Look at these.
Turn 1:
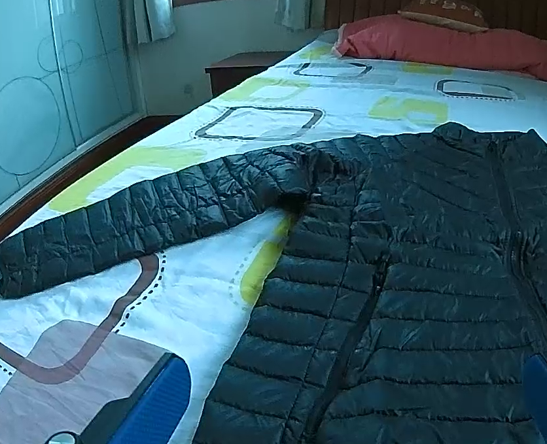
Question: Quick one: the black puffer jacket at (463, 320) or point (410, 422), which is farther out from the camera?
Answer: black puffer jacket at (463, 320)

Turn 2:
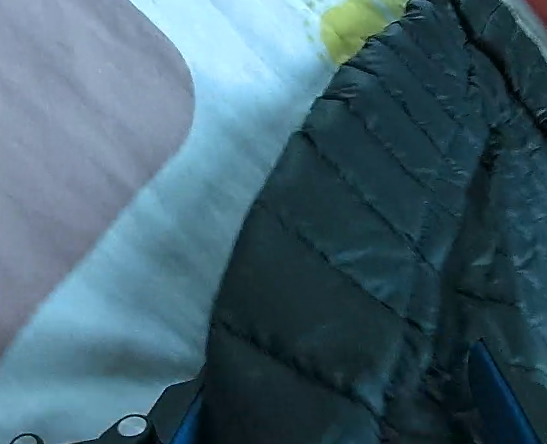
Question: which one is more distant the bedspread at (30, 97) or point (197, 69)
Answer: point (197, 69)

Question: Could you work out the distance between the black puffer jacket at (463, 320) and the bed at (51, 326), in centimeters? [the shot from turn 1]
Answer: 43.0

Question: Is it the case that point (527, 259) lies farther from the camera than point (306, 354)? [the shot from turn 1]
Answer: yes

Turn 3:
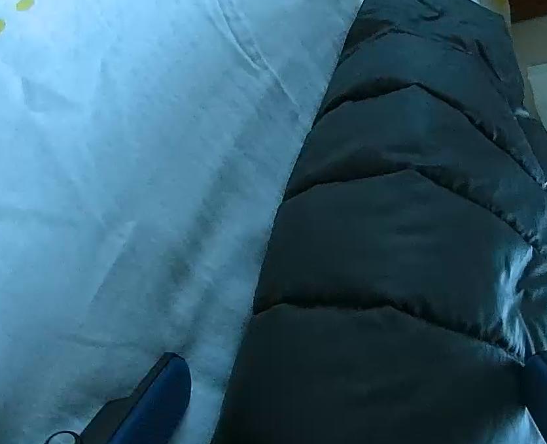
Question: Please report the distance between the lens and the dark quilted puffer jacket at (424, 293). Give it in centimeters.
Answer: 10.0

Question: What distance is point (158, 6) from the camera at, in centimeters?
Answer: 12.5

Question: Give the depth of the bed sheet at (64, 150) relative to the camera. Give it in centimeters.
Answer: 9.8

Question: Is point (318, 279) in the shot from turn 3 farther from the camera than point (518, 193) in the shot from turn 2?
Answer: no

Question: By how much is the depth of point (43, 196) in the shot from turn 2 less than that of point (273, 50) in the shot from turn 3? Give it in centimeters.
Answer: 6.1

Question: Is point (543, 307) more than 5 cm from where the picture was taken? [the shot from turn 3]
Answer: yes

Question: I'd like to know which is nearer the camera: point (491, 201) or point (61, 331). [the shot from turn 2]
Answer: point (61, 331)

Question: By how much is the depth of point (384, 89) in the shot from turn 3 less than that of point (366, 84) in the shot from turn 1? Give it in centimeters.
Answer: 93.5

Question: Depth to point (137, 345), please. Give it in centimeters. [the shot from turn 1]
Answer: 36.6

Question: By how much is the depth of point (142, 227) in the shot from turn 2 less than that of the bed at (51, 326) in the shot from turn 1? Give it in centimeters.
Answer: 27.4

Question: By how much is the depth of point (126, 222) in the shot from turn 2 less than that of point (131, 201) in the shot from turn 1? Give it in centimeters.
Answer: 44.7

